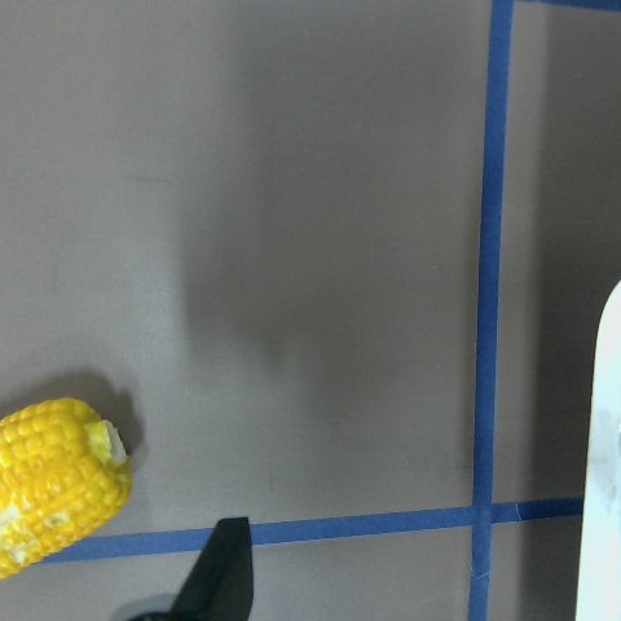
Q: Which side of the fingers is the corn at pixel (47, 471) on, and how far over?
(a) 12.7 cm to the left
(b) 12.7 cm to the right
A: a
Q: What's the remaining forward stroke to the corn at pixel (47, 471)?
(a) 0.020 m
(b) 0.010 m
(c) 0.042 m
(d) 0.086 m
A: c
